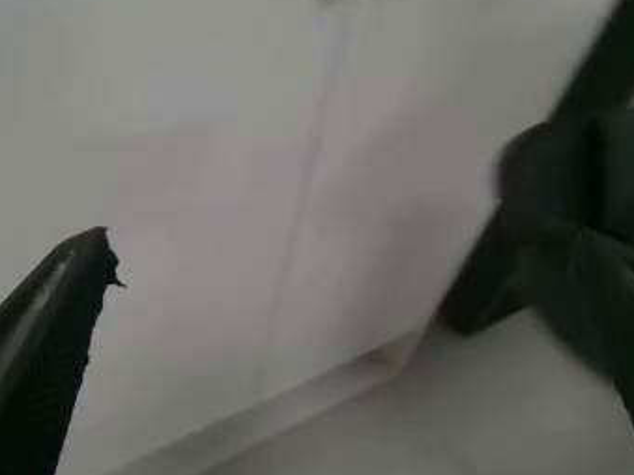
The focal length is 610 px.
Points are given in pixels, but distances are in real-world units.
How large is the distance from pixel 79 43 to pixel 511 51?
0.261m

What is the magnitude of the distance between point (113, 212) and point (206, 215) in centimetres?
4.7

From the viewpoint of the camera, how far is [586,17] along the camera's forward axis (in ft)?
1.338

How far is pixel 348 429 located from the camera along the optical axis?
71.8 cm

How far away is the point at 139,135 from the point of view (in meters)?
0.232

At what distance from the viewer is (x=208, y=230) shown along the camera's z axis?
285mm

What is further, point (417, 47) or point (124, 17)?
point (417, 47)

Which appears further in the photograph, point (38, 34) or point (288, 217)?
point (288, 217)

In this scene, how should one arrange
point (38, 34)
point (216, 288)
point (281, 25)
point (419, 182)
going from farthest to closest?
point (419, 182), point (216, 288), point (281, 25), point (38, 34)

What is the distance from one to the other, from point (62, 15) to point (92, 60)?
17 mm

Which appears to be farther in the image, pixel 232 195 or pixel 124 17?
pixel 232 195

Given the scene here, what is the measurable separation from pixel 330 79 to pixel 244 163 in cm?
5.4

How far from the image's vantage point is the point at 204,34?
22.8cm

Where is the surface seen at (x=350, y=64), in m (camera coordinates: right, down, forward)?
(0.015, -0.078, 0.285)

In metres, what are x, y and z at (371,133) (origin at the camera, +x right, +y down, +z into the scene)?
(0.028, -0.053, 0.324)

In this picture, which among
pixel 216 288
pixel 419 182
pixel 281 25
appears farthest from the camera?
pixel 419 182

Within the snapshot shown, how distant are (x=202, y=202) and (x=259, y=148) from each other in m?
0.035

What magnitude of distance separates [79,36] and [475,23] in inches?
8.42

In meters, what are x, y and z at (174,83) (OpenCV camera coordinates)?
(-0.053, -0.057, 0.230)

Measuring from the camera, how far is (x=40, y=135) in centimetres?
20.7

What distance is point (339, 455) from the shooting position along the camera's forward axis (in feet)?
2.300

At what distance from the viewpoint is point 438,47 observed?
1.057ft

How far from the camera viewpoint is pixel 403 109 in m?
0.331
